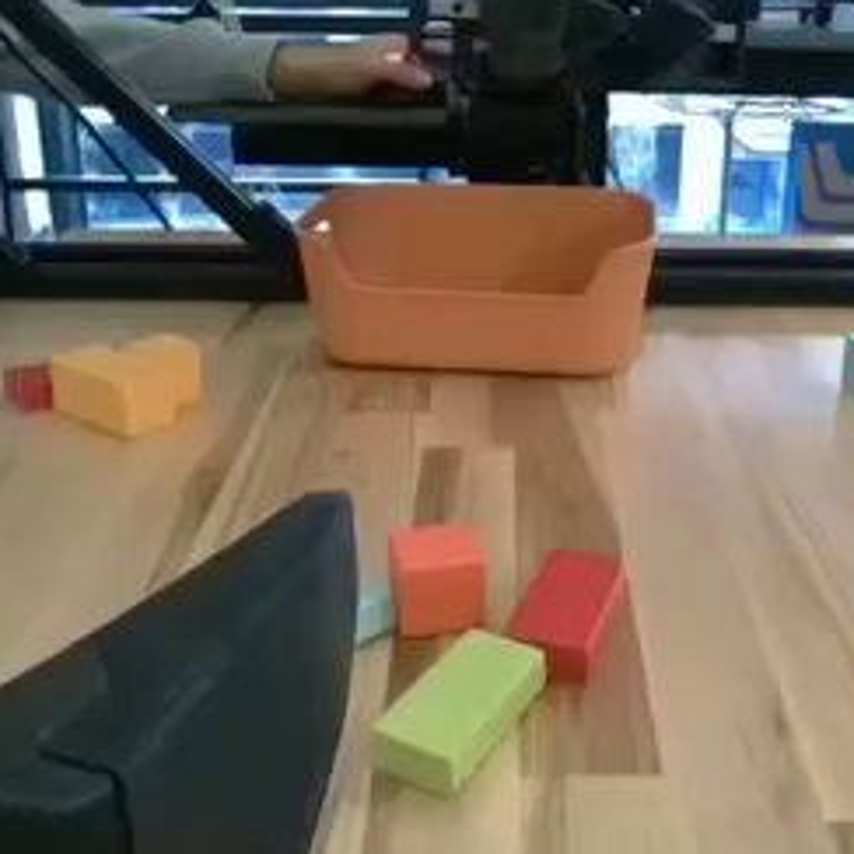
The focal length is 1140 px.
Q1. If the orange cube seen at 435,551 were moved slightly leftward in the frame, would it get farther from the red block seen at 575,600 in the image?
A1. yes

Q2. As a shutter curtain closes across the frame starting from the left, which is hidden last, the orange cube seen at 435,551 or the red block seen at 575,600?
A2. the red block

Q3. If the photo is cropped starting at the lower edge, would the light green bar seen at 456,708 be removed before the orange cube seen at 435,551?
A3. yes

